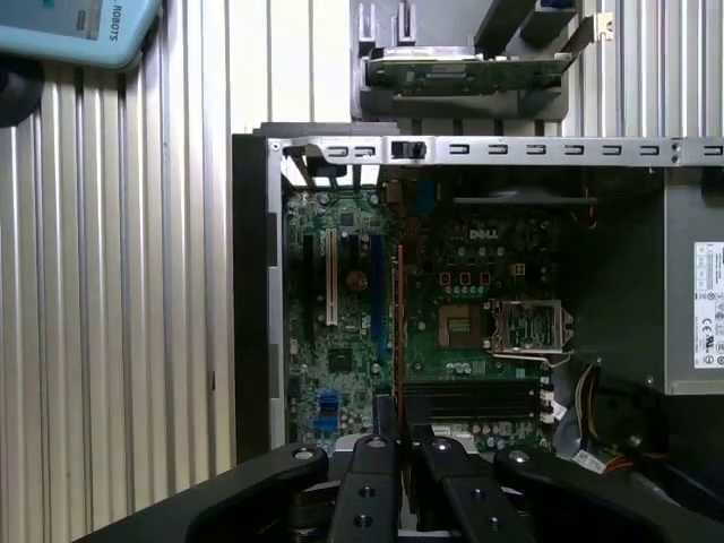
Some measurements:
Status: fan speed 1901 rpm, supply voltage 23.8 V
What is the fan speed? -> 1901 rpm
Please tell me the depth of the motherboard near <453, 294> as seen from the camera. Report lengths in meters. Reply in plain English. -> Looking through the camera, the motherboard near <453, 294> is about 0.411 m away.
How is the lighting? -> The ridged surface on the left is brightly lit, while the inside of the computer case is much darker.
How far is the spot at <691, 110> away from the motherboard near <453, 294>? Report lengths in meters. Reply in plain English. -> Measured point to point, the spot at <691, 110> and the motherboard near <453, 294> are 0.295 m apart.
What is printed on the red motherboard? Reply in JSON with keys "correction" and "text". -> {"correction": "The motherboard is green, not red", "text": "DELL"}
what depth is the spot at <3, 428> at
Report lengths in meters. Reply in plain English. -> The spot at <3, 428> lies at roughly 0.427 m from the camera.
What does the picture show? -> A black gripper reaches over an open desktop computer case with a green motherboard inside, set on a ridged metallic surface.
